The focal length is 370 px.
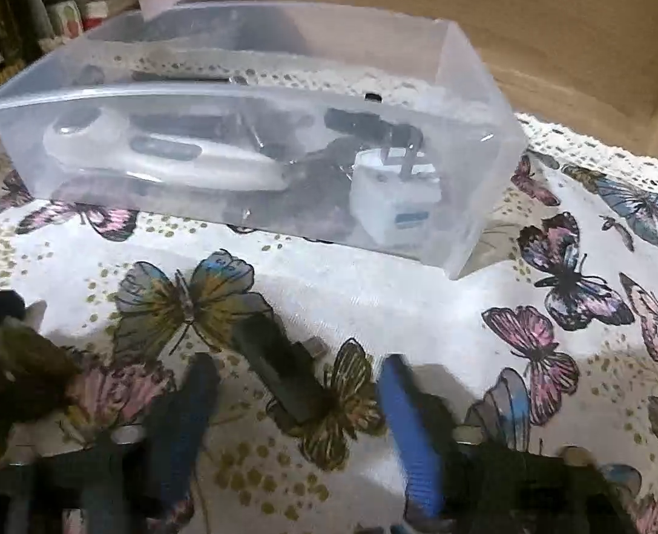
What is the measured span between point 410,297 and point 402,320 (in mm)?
12

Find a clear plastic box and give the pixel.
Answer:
[464,71]

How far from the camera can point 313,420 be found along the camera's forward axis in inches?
4.67

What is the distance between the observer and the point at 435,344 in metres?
0.14

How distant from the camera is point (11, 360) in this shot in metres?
0.09

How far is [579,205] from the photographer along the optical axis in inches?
8.07

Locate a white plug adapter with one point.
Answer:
(394,207)

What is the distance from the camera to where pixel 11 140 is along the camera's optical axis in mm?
137

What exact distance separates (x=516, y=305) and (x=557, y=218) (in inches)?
3.18

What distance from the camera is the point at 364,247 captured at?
16.6 centimetres

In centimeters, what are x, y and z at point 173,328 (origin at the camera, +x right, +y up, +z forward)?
(-6.0, -2.4, 13.5)

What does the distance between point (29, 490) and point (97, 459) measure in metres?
0.02

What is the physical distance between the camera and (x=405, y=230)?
5.97 inches

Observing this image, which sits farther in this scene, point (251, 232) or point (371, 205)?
point (251, 232)

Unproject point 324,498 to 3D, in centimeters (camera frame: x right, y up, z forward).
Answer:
(0.0, -7.3, 10.2)

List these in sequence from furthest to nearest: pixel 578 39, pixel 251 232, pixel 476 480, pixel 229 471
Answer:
pixel 578 39
pixel 251 232
pixel 229 471
pixel 476 480

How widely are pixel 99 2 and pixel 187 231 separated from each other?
0.25 meters

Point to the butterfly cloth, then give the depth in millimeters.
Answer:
[609, 355], 139 millimeters

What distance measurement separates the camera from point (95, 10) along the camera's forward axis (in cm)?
22.2

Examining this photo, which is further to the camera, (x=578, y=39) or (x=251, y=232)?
(x=578, y=39)
